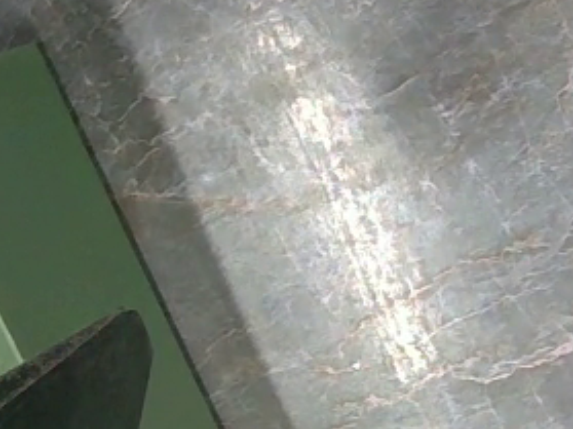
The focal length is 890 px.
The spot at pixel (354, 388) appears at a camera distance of 24.9 cm.
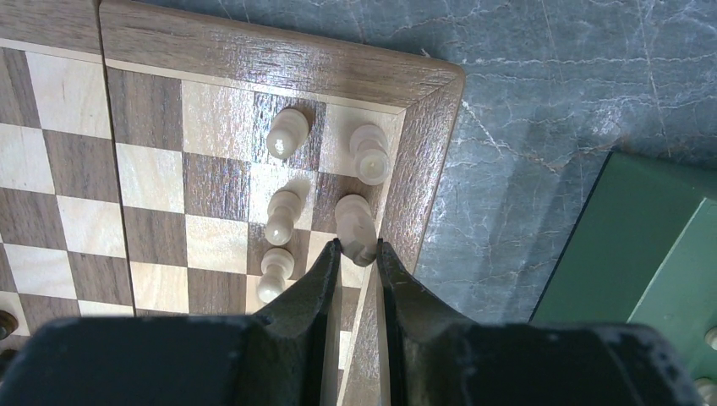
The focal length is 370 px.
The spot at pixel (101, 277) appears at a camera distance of 18.6 cm.
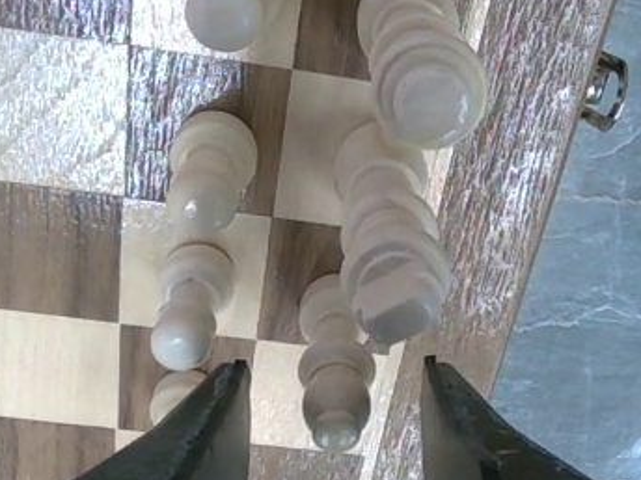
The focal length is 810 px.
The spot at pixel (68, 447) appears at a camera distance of 19.4 cm.
